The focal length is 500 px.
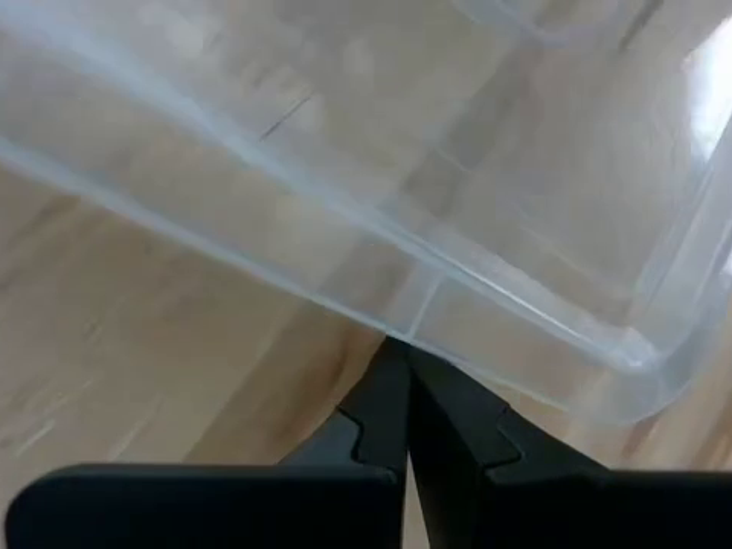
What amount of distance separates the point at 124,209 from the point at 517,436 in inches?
2.54

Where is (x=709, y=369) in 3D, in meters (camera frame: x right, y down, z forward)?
(0.107, 0.030, 0.155)

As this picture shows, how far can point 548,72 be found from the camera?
11.2cm

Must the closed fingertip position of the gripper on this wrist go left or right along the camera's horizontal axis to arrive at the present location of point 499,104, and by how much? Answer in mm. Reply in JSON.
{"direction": "right", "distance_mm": 22}

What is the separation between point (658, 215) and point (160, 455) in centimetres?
13.6

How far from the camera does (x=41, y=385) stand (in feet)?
0.237

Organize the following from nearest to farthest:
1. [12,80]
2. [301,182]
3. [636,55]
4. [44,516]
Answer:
1. [44,516]
2. [12,80]
3. [301,182]
4. [636,55]

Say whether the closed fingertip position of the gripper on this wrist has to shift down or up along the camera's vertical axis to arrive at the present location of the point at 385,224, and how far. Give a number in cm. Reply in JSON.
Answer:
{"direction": "up", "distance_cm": 3.0}

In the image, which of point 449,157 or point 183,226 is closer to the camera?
point 183,226

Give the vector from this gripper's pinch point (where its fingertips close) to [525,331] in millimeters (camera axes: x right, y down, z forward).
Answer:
(31, -6, 11)

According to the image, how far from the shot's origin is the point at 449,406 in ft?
0.239

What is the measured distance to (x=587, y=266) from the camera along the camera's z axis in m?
0.128

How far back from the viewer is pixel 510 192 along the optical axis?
0.113 metres

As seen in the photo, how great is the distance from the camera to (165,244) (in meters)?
0.078

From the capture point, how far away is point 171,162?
3.03 inches

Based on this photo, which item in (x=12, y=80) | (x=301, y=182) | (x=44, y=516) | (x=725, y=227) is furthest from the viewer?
(x=725, y=227)

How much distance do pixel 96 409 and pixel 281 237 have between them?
4.1 cm

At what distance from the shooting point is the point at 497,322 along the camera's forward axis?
4.59 inches

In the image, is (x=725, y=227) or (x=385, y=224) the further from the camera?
(x=725, y=227)

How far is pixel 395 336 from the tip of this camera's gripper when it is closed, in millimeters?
10

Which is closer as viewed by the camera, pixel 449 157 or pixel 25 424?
pixel 25 424

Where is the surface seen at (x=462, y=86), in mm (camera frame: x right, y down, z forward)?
(20, -39, 102)

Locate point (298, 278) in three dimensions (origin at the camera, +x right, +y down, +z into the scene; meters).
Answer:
(-0.013, 0.001, 0.091)

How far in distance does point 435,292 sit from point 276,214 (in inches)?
1.56

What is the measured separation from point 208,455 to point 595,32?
12.5 cm

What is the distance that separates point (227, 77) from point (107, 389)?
2.11 inches

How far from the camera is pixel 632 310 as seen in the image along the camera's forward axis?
0.138m
